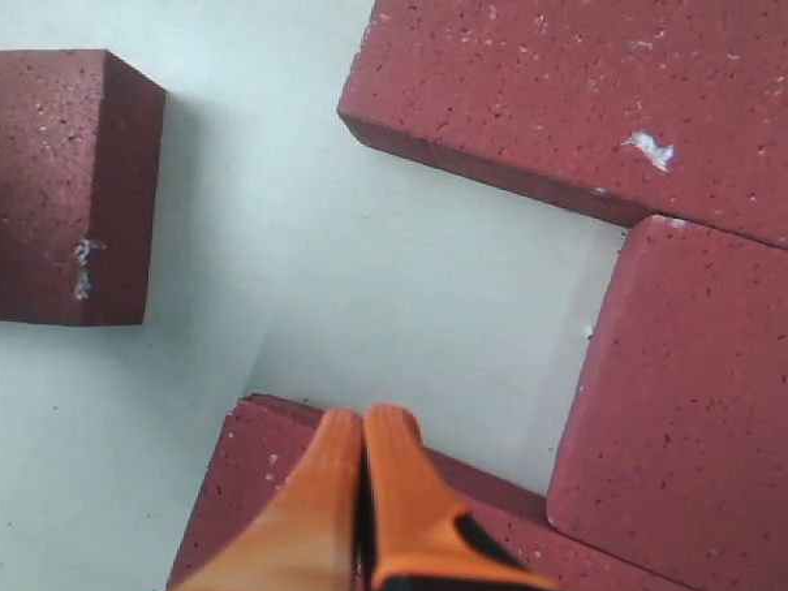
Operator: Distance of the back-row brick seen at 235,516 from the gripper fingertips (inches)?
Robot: 6.1 inches
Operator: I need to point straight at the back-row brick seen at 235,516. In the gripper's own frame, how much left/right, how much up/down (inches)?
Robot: left by 2.0 inches and down by 4.0 inches
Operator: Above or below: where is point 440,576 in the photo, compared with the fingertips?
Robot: below
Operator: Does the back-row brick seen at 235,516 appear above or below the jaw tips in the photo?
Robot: below
